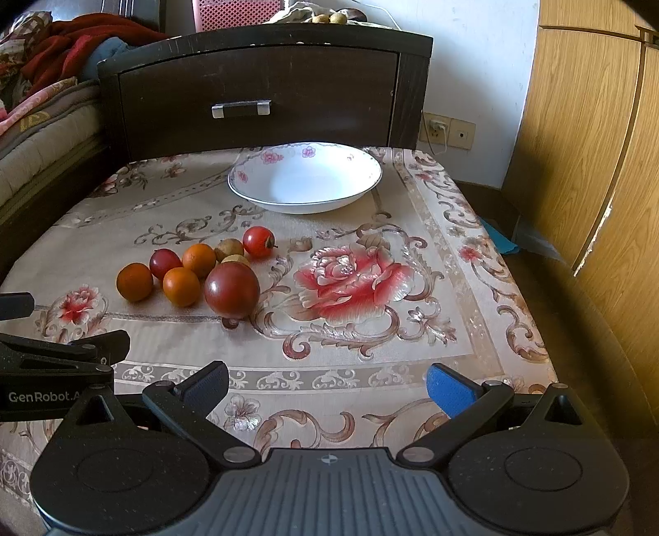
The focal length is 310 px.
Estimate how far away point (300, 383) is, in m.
0.191
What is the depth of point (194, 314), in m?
0.230
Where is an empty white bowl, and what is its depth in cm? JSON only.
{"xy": [305, 177], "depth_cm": 38.3}
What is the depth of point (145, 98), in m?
0.361
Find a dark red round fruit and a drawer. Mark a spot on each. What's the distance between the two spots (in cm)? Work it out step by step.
Dark red round fruit: pixel (232, 290), depth ≈ 20.6 cm
Drawer: pixel (255, 95), depth ≈ 38.3 cm
Offset in the image plane ≈ 29.7 cm
Depth offset = 38.3 − 20.6 = 17.7 cm
Straight-line distance = √(offset in the image plane² + depth offset²) = √(29.7² + 17.7²) = 34.6 cm
